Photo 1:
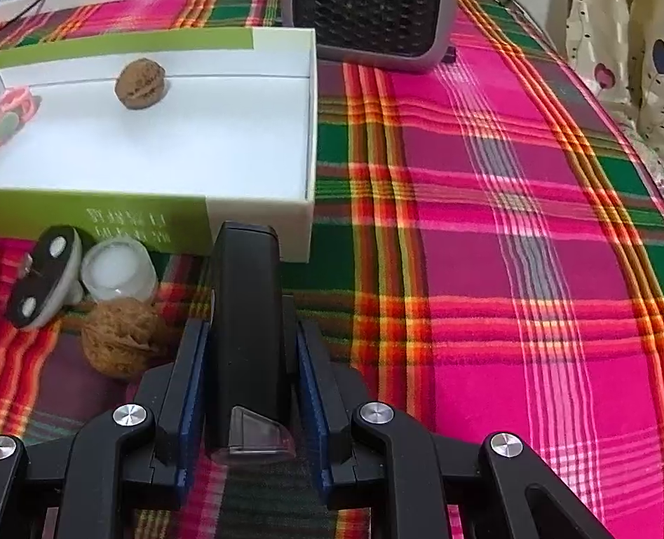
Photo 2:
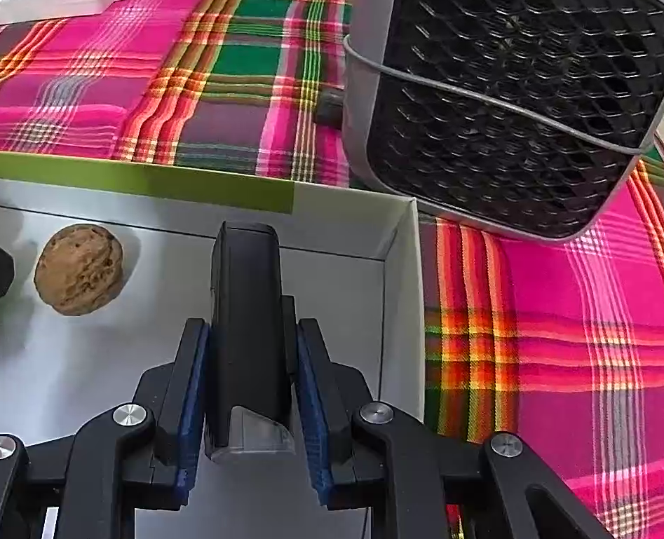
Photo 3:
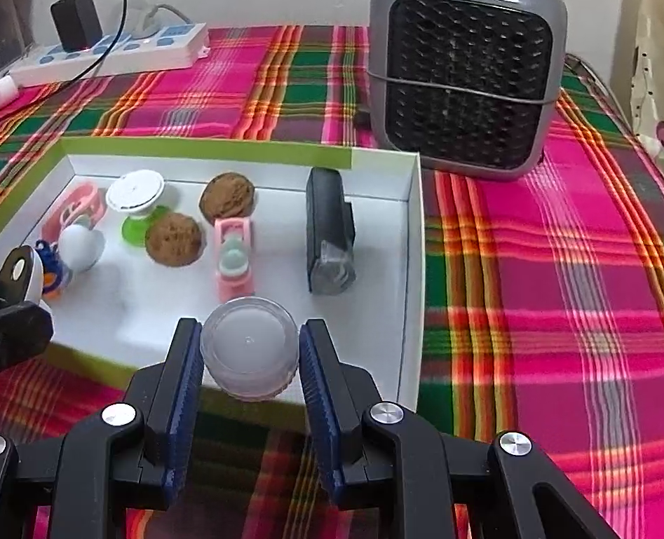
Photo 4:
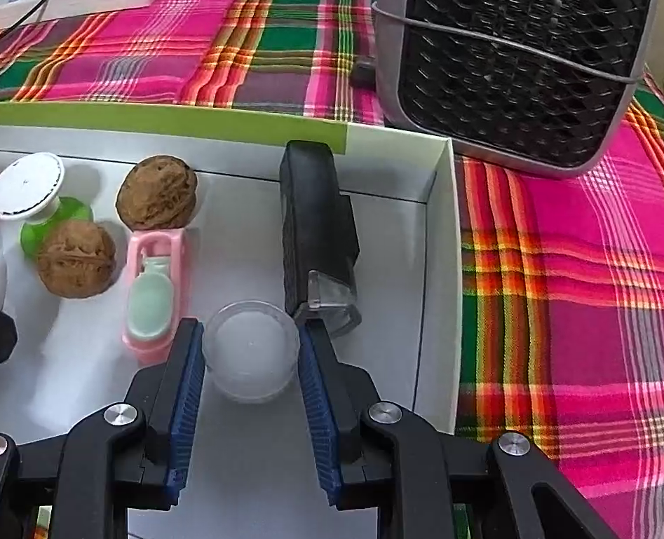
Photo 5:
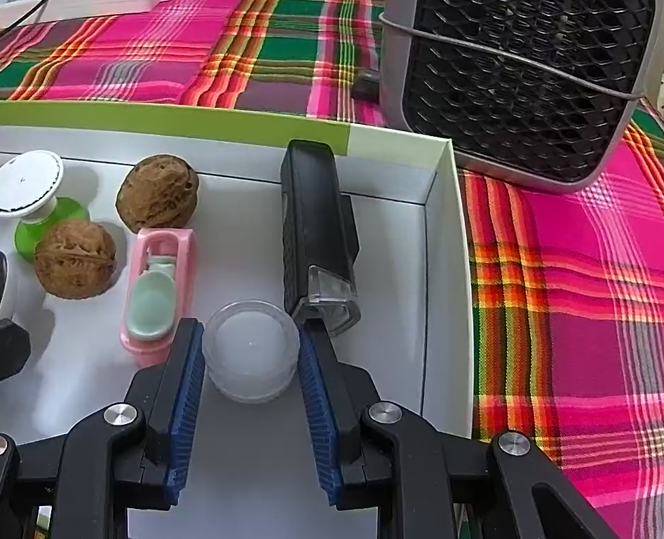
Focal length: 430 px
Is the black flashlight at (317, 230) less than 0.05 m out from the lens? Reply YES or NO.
NO.

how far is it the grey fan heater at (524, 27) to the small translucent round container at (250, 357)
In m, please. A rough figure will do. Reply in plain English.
Measured in 3D, the distance from the grey fan heater at (524, 27) to the small translucent round container at (250, 357) is 0.14 m.

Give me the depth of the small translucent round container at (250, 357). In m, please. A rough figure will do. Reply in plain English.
The small translucent round container at (250, 357) sits 0.11 m from the camera.

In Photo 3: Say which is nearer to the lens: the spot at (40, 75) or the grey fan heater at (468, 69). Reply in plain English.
Checking the spot at (40, 75) against the grey fan heater at (468, 69), the one with less depth is the grey fan heater at (468, 69).

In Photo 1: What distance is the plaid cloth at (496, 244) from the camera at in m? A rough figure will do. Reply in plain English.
The picture puts the plaid cloth at (496, 244) at a depth of 0.19 m.

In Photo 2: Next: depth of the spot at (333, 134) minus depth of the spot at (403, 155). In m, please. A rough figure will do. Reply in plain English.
Relative to the spot at (403, 155), the spot at (333, 134) is further back by 0.05 m.

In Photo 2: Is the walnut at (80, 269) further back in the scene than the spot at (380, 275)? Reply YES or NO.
NO.

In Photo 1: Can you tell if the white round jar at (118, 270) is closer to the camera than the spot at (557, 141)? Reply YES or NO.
YES.

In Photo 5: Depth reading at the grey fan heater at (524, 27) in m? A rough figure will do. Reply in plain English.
The z-distance from the camera to the grey fan heater at (524, 27) is 0.13 m.

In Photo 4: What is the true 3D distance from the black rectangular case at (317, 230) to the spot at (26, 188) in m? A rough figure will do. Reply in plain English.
As the crow flies, the black rectangular case at (317, 230) to the spot at (26, 188) is 0.11 m.

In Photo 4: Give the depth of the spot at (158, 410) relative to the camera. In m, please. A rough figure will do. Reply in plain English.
The spot at (158, 410) has a depth from the camera of 0.08 m.

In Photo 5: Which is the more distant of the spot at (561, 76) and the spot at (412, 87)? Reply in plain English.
Of the spot at (561, 76) and the spot at (412, 87), the more remote from the camera is the spot at (412, 87).

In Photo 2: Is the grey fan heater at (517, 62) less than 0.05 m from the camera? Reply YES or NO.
NO.

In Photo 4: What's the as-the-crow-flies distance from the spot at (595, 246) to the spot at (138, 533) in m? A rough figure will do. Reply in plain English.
The segment joining the spot at (595, 246) and the spot at (138, 533) has a length of 0.20 m.

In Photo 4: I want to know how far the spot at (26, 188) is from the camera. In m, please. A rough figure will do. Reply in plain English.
From where the picture was taken, the spot at (26, 188) is about 0.13 m away.

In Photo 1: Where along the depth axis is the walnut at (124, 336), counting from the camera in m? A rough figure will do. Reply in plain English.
Relative to the camera, the walnut at (124, 336) sits at a depth of 0.13 m.

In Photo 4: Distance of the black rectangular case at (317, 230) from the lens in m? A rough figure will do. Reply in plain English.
Along the camera's viewing axis, the black rectangular case at (317, 230) is 0.13 m out.

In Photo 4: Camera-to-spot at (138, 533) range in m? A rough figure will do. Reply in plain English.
The picture puts the spot at (138, 533) at a depth of 0.10 m.

